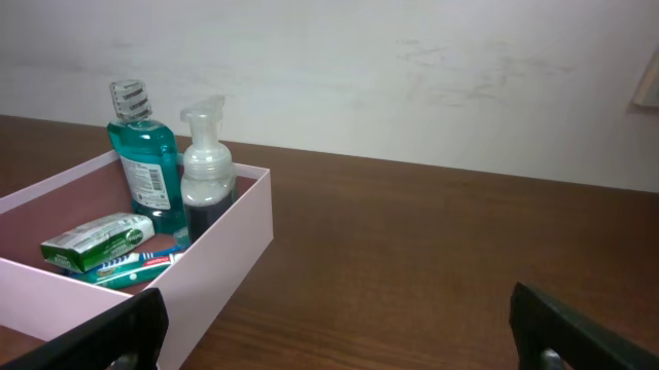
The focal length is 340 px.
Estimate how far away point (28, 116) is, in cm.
75.6
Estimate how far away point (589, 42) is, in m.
0.475
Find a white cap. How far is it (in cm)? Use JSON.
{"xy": [207, 157], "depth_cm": 29.6}
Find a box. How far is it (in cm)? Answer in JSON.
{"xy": [48, 302], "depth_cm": 23.0}
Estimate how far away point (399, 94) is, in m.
0.566
